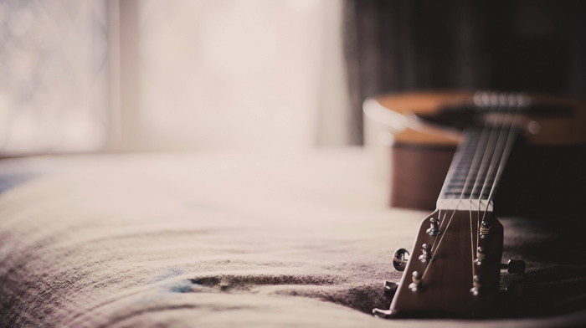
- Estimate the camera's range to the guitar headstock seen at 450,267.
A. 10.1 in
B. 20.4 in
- B
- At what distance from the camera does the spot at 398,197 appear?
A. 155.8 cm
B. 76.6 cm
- B
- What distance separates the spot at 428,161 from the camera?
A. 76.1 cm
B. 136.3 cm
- A
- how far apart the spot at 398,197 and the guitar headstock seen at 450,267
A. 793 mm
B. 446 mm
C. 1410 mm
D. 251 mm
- D
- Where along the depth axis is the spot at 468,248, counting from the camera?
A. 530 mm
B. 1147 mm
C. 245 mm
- A
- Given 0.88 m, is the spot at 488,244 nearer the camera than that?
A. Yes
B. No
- A
